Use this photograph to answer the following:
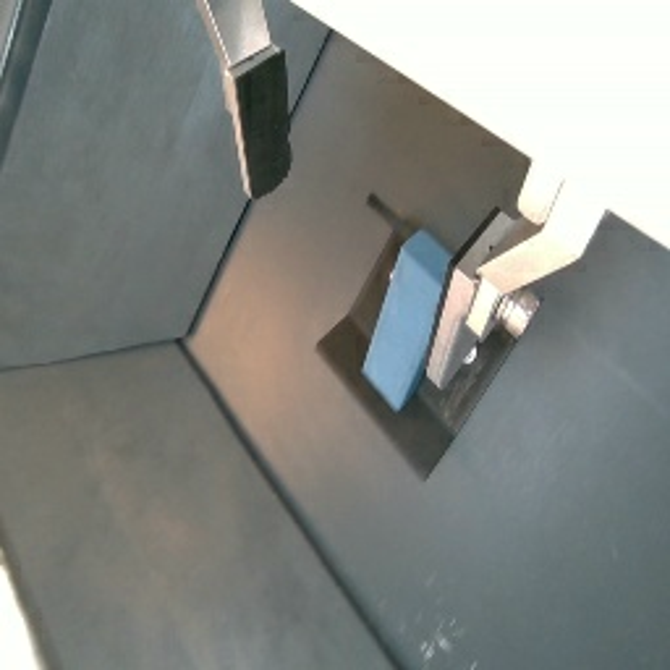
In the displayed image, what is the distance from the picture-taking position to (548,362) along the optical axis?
0.985 ft

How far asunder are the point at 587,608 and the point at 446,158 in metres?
0.274

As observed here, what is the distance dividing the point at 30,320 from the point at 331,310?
1.032ft

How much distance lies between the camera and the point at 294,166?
0.399 m

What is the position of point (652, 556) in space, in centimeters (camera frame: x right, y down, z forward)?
(21.8, 11.1, 27.1)

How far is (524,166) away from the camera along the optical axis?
0.308 meters

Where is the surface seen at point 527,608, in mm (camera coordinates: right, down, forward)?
(150, 155, 304)

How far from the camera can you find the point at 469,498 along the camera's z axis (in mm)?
324

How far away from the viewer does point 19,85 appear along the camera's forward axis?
37.6 cm

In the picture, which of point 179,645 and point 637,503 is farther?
point 179,645

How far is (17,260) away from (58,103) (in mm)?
126

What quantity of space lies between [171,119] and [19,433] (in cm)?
27.7

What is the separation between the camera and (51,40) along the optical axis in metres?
0.345

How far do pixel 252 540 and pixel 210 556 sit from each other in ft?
0.125

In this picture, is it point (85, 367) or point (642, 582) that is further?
point (85, 367)

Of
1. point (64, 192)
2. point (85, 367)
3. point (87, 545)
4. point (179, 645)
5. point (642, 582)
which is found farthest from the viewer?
point (85, 367)

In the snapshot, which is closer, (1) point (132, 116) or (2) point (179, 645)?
(2) point (179, 645)

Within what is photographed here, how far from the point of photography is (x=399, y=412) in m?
0.325

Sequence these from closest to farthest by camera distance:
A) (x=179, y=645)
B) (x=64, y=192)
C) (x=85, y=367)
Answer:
(x=179, y=645) < (x=64, y=192) < (x=85, y=367)

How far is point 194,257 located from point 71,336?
148mm

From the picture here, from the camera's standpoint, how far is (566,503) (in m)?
0.294

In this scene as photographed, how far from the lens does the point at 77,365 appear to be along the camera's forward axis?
43.9 cm

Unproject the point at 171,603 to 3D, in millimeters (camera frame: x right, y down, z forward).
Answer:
(-134, 173, 347)
